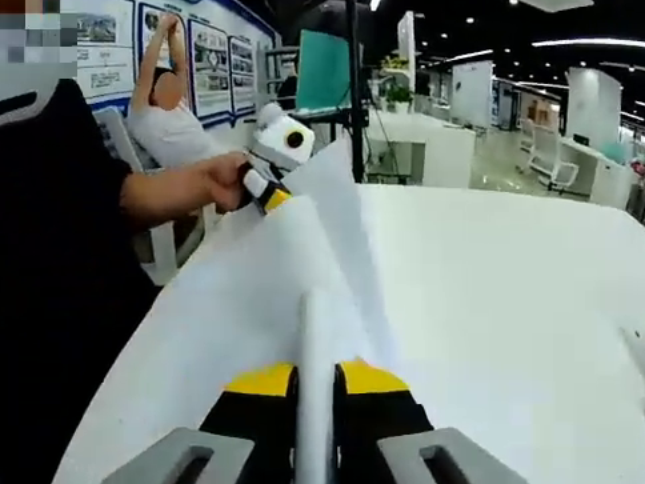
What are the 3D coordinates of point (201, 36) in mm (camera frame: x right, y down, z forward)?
(-1210, -2080, 2081)

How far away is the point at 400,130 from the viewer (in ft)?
5.821

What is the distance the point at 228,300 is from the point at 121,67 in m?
1.909

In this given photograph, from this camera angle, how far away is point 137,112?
110.7 cm

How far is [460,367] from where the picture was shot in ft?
0.652

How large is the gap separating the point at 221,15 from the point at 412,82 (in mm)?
2445

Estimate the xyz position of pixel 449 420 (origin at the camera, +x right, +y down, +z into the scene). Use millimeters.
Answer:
(93, 130, 158)

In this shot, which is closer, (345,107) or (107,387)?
(107,387)

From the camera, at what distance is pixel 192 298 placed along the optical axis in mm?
281

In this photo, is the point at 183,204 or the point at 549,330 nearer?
the point at 549,330

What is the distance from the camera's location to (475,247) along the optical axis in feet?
1.182

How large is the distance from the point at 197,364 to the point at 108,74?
1858 mm

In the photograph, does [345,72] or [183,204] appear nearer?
[183,204]

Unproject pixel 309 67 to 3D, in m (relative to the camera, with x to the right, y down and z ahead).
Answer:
(-0.032, -0.479, 0.662)

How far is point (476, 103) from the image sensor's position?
200.2cm

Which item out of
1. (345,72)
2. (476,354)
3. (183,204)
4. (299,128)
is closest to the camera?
(476,354)

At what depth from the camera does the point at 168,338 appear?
22.9 cm

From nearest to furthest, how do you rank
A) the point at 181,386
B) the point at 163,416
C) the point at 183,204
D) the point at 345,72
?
the point at 163,416
the point at 181,386
the point at 183,204
the point at 345,72

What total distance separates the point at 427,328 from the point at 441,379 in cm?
5.8

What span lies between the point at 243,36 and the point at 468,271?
4.232 metres

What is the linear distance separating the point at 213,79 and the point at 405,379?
325.6 cm

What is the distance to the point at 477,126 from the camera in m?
2.051

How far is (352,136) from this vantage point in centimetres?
84.6
